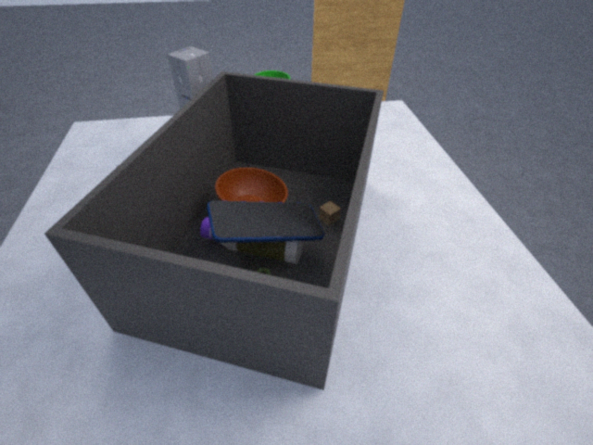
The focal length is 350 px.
distance camera the cube @ (329, 213)
I need it in cm. Answer in a sentence.

The camera is 53.9 cm from the cube @ (329, 213).

is the bowl @ (250, 186) closer than 100 cm to the camera

Yes

So how far is the phone @ (263, 222) from the bowl @ (250, 186) (cm)? Answer in a sentence.

It's about 12.9 cm.

Depth estimate for the spot at (137, 231), please. I need it in cm. Answer in a sentence.

That's 41.8 cm.

